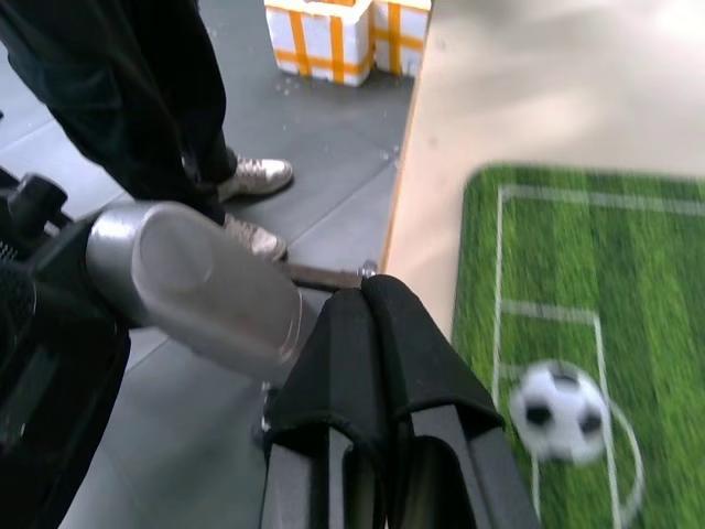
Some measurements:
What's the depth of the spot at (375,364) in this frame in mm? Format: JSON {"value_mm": 69}
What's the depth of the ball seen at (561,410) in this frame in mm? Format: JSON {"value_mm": 125}
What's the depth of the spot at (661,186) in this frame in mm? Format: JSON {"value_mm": 169}
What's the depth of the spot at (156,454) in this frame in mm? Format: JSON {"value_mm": 800}
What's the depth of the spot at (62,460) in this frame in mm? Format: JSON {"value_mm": 253}
